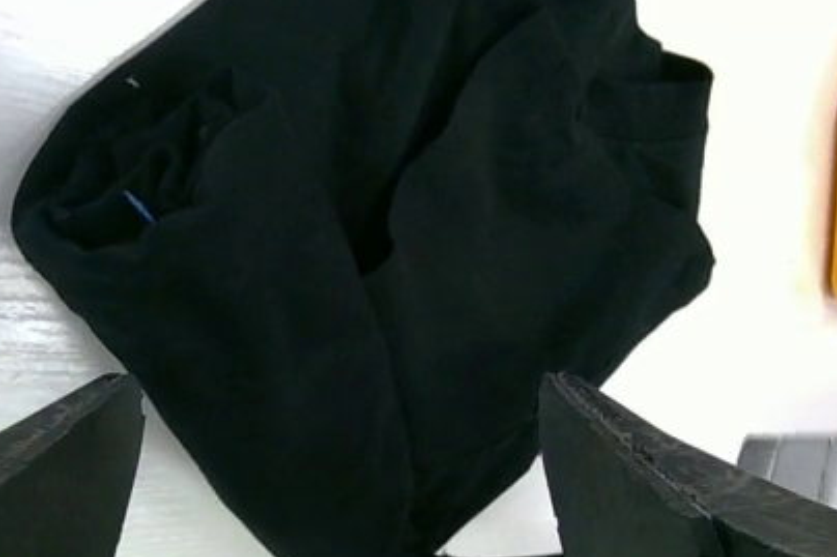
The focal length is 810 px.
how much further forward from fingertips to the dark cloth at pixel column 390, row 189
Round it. ~0.13 meters
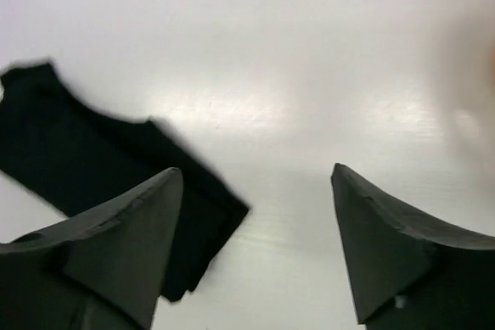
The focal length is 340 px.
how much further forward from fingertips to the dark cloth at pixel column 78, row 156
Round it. ~0.10 meters
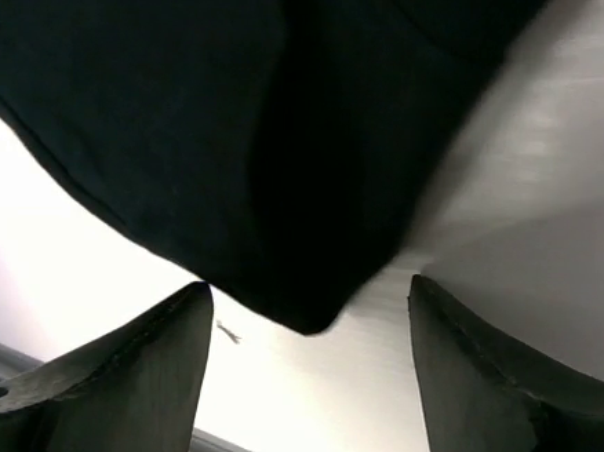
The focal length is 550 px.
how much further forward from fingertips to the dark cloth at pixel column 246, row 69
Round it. ~0.03 meters
